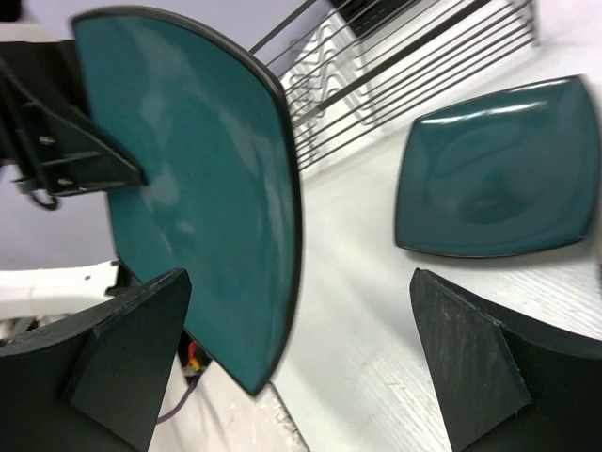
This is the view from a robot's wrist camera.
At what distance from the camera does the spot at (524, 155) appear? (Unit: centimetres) 34.6cm.
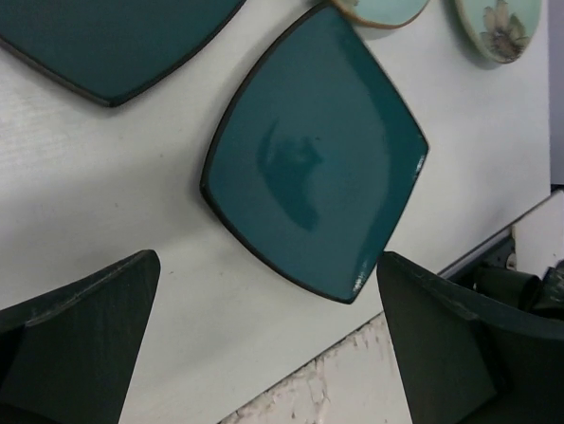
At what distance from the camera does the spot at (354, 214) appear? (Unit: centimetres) 30.1cm.
